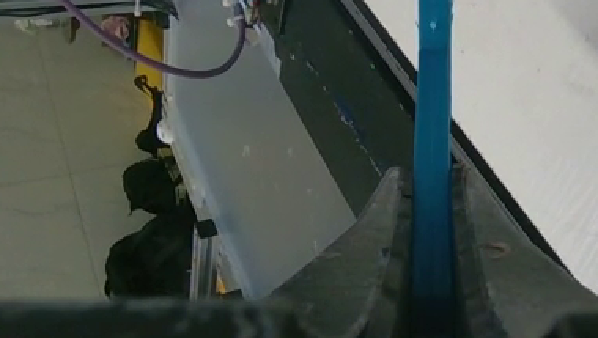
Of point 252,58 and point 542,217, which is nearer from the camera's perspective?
point 542,217

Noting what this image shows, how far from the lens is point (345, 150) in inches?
21.56

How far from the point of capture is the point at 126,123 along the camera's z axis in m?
3.494

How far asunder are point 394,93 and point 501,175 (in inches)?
4.88

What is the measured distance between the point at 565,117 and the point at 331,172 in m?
0.293

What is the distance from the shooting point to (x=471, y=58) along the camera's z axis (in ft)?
1.208

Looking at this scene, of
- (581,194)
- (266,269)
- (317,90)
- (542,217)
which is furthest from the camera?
(266,269)

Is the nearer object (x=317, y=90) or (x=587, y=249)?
(x=587, y=249)

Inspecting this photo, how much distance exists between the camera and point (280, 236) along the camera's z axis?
0.743m

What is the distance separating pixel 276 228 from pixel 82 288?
2405mm

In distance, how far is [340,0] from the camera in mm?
518

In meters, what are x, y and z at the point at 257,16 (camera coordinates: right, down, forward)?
(-0.040, -0.148, 0.661)

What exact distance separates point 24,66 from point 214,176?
9.706 ft

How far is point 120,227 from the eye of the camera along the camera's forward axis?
3.159 m

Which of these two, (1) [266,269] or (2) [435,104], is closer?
(2) [435,104]

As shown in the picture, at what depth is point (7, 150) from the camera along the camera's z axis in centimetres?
328.6

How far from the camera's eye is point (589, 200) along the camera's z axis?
0.995 ft

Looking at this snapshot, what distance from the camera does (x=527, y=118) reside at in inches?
13.10

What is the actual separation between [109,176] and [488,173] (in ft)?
10.081

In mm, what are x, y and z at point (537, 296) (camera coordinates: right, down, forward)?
(27, 15, 77)

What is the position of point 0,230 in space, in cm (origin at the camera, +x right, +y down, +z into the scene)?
(-117.6, 23.0, 305.5)

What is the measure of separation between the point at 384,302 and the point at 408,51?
1.205 feet

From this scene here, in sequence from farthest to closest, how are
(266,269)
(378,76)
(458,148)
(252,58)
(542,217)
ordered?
(266,269) → (252,58) → (378,76) → (458,148) → (542,217)
